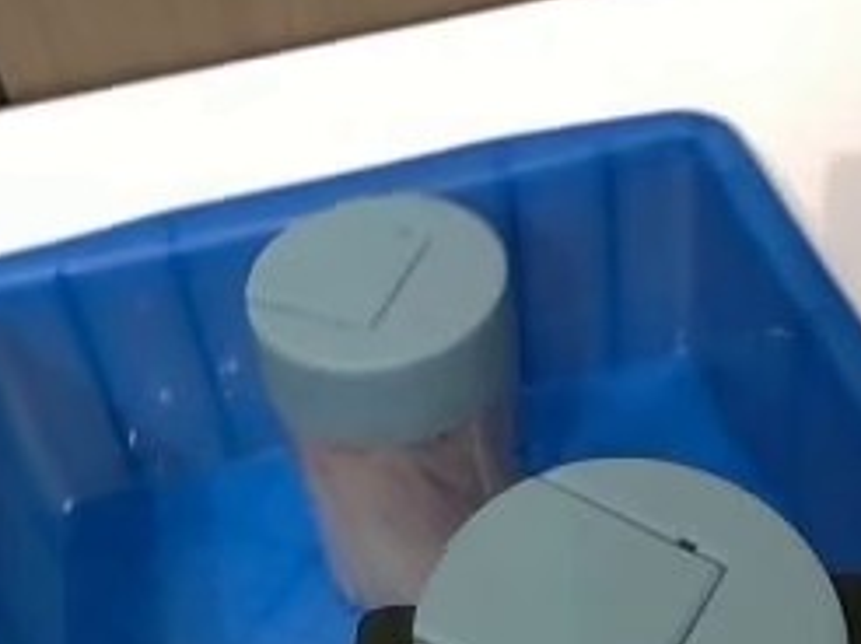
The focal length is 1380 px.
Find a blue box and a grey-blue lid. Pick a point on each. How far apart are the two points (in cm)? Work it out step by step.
Blue box: at (120, 624), depth ≈ 28.9 cm
Grey-blue lid: at (376, 299), depth ≈ 24.8 cm
Gap in the image plane ≈ 9.3 cm
Depth gap = 28.9 - 24.8 = 4.1 cm
Total distance = sqrt(gap in the image plane^2 + depth gap^2) = sqrt(9.3^2 + 4.1^2) = 10.2 cm
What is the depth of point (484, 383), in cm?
25.0
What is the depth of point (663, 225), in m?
0.320
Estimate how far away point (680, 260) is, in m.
0.327
